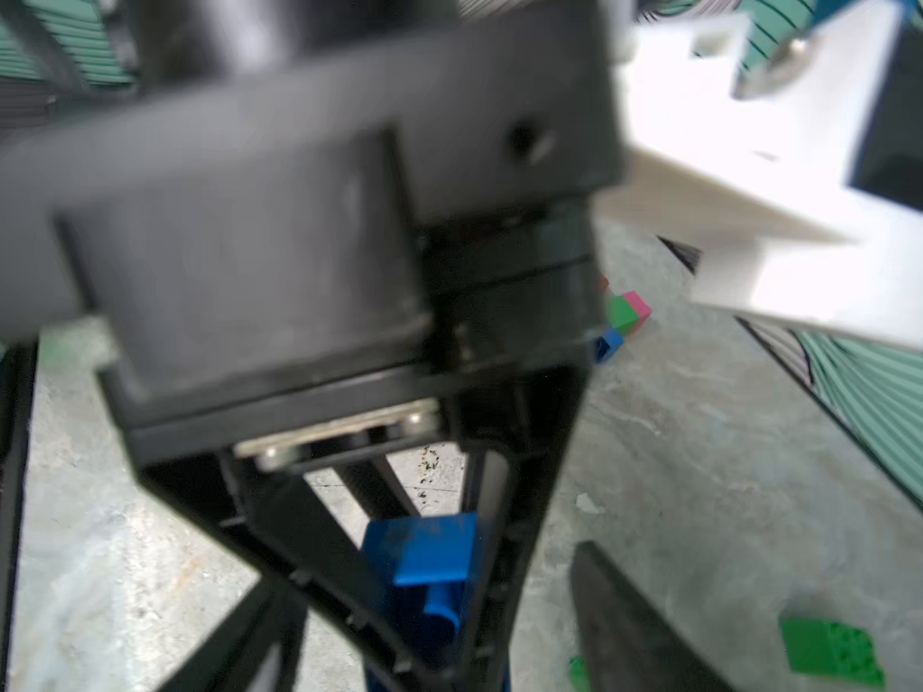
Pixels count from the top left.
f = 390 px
To line the gripper up with the green brick at <828, 650>, it needs to move 273 mm right.
In this image, the depth of the green brick at <828, 650> is roughly 270 mm.
